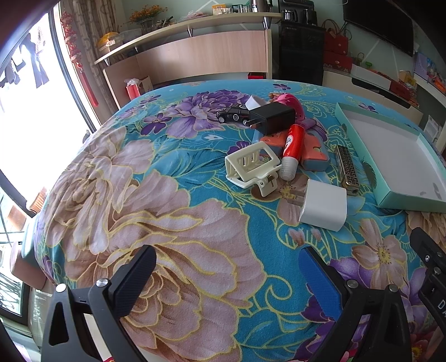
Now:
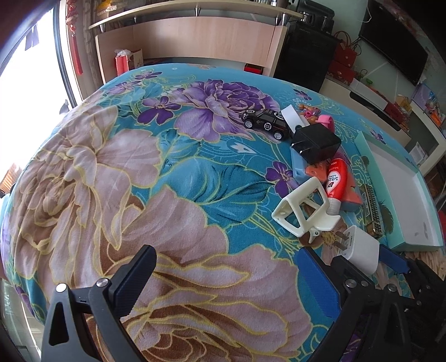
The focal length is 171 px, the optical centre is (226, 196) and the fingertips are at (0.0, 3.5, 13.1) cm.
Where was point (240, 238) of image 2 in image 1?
[199, 195]
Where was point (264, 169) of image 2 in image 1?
[228, 147]
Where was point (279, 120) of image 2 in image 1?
[243, 109]
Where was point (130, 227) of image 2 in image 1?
[128, 198]
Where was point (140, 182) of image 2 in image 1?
[138, 171]
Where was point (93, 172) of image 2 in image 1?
[109, 171]
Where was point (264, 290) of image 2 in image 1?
[213, 232]
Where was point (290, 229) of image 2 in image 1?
[239, 184]
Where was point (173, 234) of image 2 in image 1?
[154, 198]
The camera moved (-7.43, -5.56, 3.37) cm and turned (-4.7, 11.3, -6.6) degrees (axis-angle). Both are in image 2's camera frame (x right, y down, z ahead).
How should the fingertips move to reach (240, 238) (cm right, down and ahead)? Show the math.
Same point in image 1: (199, 195)
Lens distortion: small
Corrected for the turn = (199, 195) rotated by (4.7, -11.3, 6.6) degrees = (164, 175)
Shift in x = 164 - 240 = -76 px
Pixels from centre = 164 - 226 = -62 px
Depth = (focal length * move right - pixels from centre * move ahead) / shift = (171 * (-7.43) - (-62) * 3.37) / (-76) = (-1270.53 - (-208.94)) / (-76) = -1061.59 / (-76) = 14.0 cm
Right of the camera = (x - centre x) * depth / focal length = (240 - 226) * 14.0 / 171 = 1.1 cm
Down from the camera = (y - centre y) * depth / focal length = (238 - 196) * 14.0 / 171 = 3.4 cm
Offset = (right, down, depth) - fingertips = (1.1, 3.4, 14.0) - (0.0, 3.5, 13.1) = (1.1, -0.1, 0.9) cm
Is that point where the fingertips would close? maybe
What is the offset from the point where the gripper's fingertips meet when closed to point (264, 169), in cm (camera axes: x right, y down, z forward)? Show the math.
Same point in image 1: (228, 147)
Lens distortion: small
Corrected for the turn = (228, 147) rotated by (4.7, -11.3, 6.6) degrees = (200, 129)
Shift in x = 200 - 264 = -64 px
Pixels from centre = 200 - 226 = -26 px
Depth = (focal length * move right - pixels from centre * move ahead) / shift = (171 * (-7.43) - (-26) * 3.37) / (-64) = (-1270.53 - (-87.62)) / (-64) = -1182.91 / (-64) = 18.5 cm
Right of the camera ≈ 4.3 cm
Down from the camera ≈ -3.0 cm
Offset = (right, down, depth) - fingertips = (4.3, -3.0, 18.5) - (0.0, 3.5, 13.1) = (4.3, -6.5, 5.4) cm
Is that point where the fingertips would close? no
